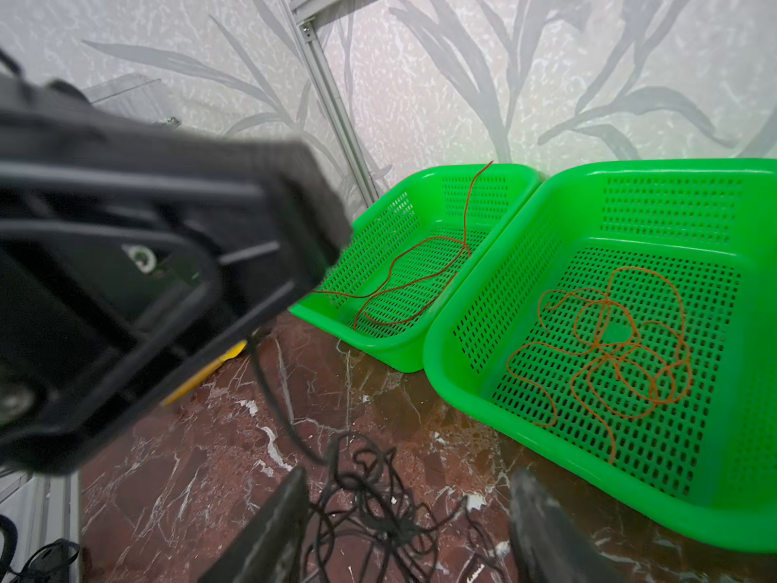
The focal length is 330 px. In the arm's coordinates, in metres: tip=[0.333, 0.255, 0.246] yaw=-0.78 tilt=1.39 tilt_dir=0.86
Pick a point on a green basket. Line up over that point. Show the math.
Green basket: pixel (734, 466)
Spot straight below the gripper: (400, 481)
Gap right in the picture ≈ 0.185 m
Gap up in the picture ≈ 0.072 m
Picture right, in the arm's axes = (cos(yaw), sin(yaw)) = (cos(-0.78), sin(-0.78)) = (0.711, -0.703)
Picture up, in the arm's axes = (-sin(yaw), cos(yaw)) = (0.703, 0.711)
Move = gap right × picture right + gap up × picture up = 0.185 × (0.711, -0.703) + 0.072 × (0.703, 0.711) = (0.182, -0.079) m
Goal = tip + move = (0.333, 0.255) + (0.182, -0.079) = (0.515, 0.176) m
Length of the move = √(0.182² + (-0.079)²) = 0.198 m
Lined up before moving (within 0.02 m)? 0.198 ≥ 0.02, so no
